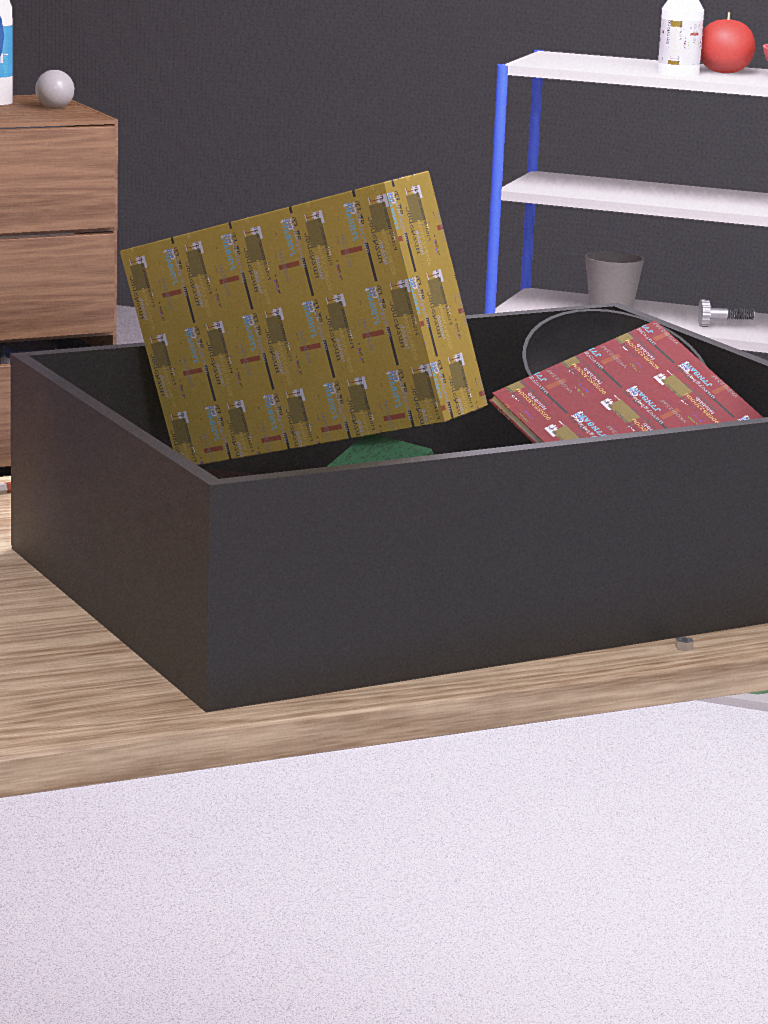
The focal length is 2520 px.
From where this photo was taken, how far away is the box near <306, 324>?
Somewhere near 199 cm.
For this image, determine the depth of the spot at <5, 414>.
Roughly 355 cm.
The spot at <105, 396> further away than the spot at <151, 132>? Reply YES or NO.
NO
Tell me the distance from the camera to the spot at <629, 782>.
Maybe 338 cm.
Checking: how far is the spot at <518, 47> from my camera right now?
Looks like 549 cm.
